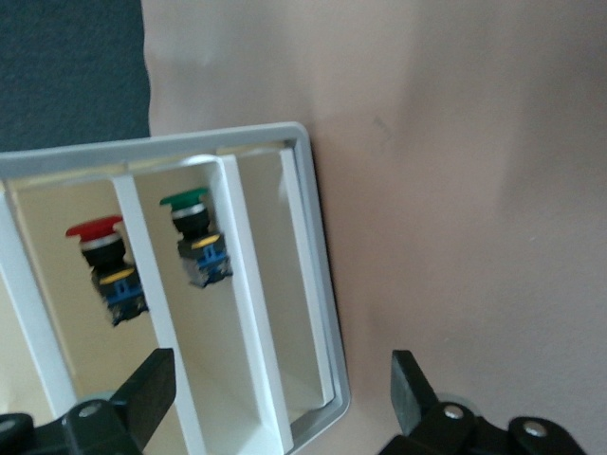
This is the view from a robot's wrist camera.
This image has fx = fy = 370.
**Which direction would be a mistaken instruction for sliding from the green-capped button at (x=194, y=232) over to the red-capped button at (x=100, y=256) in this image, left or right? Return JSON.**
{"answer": "right"}

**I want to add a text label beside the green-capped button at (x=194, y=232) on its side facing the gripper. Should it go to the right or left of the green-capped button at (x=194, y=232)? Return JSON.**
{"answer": "right"}

